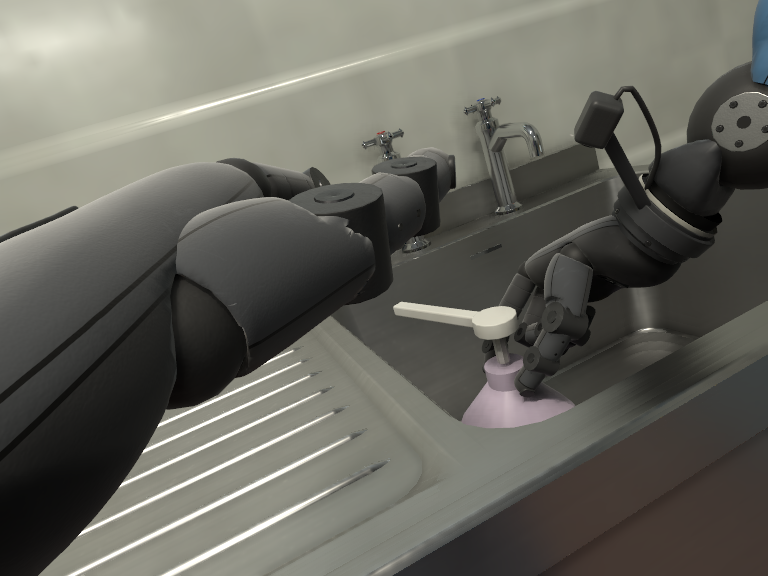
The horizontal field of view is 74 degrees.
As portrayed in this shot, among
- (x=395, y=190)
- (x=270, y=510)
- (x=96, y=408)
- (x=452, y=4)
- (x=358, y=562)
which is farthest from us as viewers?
(x=452, y=4)

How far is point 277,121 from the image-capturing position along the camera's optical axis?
768 millimetres

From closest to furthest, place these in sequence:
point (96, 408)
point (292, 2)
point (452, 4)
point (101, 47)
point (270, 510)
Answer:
point (96, 408) → point (270, 510) → point (101, 47) → point (292, 2) → point (452, 4)

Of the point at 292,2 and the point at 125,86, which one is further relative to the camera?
the point at 292,2

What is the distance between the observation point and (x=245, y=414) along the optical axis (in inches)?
17.16

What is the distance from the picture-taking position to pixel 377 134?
2.698ft

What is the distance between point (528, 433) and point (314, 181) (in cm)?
18.6

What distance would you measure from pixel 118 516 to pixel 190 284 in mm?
334

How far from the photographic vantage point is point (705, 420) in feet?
0.89

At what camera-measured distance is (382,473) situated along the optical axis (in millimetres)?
296

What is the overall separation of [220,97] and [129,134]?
0.14m

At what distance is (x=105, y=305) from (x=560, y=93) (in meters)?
0.99

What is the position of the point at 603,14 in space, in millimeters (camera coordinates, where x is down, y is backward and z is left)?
(-500, -931, -401)

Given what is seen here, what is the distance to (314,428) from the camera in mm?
373

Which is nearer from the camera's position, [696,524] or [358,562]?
[358,562]

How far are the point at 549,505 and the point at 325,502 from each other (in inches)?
4.79

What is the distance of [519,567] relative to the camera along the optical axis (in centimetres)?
24.2

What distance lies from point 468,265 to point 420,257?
83 mm

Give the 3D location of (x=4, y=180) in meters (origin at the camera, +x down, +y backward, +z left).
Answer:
(-0.140, -0.665, 0.495)

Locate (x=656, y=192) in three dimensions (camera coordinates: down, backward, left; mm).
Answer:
(-59, -316, -169)

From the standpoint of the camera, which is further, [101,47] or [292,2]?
[292,2]

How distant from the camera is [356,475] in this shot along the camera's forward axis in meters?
0.30

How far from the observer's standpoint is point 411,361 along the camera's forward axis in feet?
2.57
